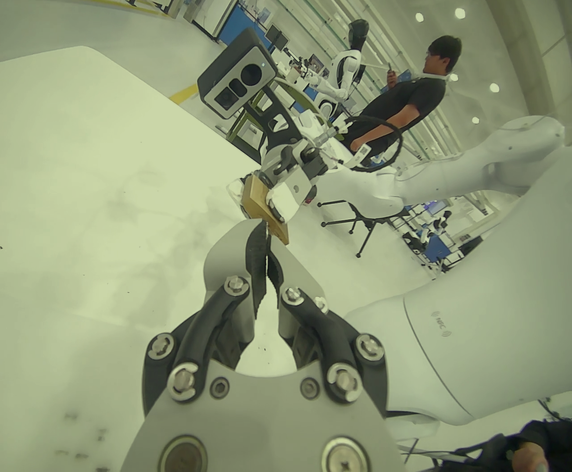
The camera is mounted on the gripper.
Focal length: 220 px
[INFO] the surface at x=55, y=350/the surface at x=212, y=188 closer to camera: surface at x=55, y=350
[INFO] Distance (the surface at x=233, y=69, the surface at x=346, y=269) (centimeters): 235
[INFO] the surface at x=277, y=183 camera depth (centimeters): 15
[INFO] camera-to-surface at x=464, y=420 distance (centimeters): 27
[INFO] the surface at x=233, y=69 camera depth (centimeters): 17
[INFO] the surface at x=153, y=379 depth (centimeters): 6
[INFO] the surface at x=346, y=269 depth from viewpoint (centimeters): 231
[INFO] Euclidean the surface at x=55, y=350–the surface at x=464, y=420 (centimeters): 50
